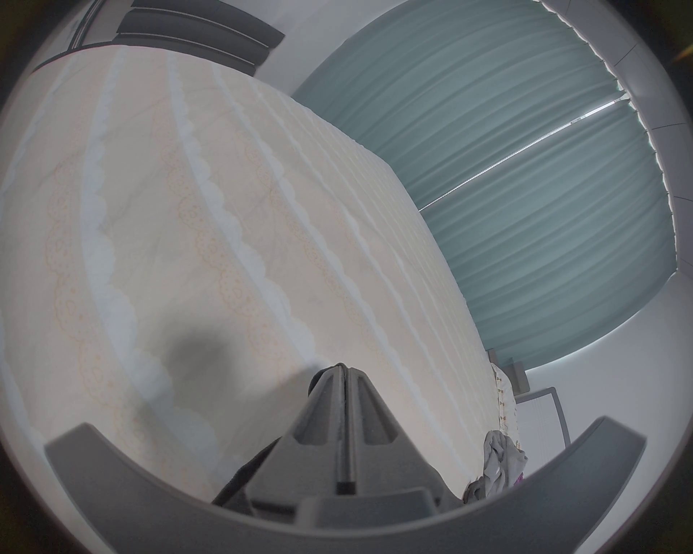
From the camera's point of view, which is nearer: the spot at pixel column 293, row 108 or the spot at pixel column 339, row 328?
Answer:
the spot at pixel column 339, row 328
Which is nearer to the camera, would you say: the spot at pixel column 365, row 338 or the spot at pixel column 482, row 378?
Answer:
the spot at pixel column 365, row 338
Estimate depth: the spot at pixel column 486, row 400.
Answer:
about 54.0 centimeters
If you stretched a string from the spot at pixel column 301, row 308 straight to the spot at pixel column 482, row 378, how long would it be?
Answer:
about 82.8 centimeters
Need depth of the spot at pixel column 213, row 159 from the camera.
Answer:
about 11.6 centimeters
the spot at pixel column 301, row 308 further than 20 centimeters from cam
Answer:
nope
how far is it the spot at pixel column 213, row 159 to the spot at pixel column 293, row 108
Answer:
about 32.5 centimeters
